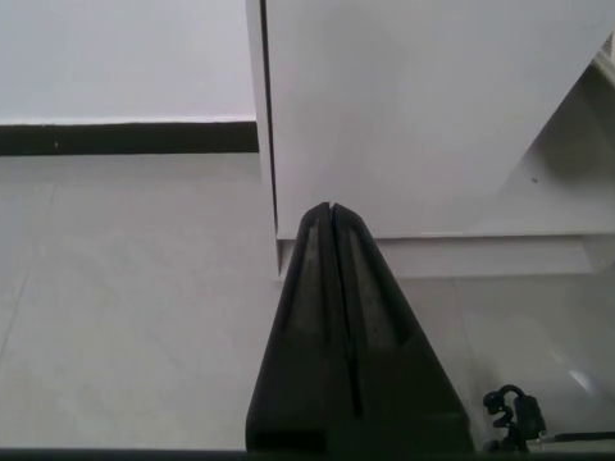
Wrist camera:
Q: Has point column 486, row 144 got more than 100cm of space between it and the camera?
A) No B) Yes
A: A)
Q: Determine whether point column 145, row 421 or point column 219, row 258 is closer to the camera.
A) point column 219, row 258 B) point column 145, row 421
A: B)
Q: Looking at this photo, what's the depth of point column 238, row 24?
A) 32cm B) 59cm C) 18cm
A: B)
